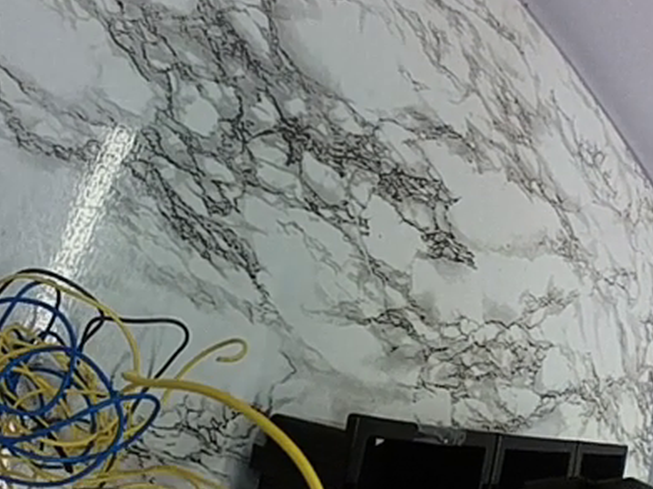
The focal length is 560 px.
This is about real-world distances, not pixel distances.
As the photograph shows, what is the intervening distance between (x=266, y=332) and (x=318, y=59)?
0.585ft

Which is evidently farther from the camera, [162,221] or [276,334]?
[276,334]

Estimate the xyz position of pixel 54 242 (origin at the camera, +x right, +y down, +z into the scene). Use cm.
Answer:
(-12.6, 0.0, 24.1)

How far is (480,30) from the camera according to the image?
0.49m

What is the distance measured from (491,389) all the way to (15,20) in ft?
1.40

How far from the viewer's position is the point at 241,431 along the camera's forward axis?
295mm

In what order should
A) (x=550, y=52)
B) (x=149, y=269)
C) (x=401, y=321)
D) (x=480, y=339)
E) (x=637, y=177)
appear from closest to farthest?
(x=149, y=269)
(x=401, y=321)
(x=480, y=339)
(x=550, y=52)
(x=637, y=177)

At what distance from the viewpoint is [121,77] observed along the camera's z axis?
268 mm

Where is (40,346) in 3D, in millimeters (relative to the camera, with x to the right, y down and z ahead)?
(-126, 45, 225)

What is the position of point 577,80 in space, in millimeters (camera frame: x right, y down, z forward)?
(309, -201, 629)

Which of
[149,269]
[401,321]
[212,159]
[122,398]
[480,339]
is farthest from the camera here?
[480,339]

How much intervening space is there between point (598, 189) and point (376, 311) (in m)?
0.41

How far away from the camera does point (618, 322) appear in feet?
2.10

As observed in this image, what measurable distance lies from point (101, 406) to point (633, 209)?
728 mm

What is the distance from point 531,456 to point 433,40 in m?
0.33

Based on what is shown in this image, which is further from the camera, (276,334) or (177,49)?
(276,334)

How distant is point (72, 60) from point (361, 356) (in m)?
0.24

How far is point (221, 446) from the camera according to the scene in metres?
0.28

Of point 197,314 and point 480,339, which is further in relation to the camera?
point 480,339

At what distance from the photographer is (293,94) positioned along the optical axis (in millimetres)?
339

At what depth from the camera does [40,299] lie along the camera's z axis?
234 mm

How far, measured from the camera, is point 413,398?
0.38 metres

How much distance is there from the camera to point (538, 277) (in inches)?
20.12
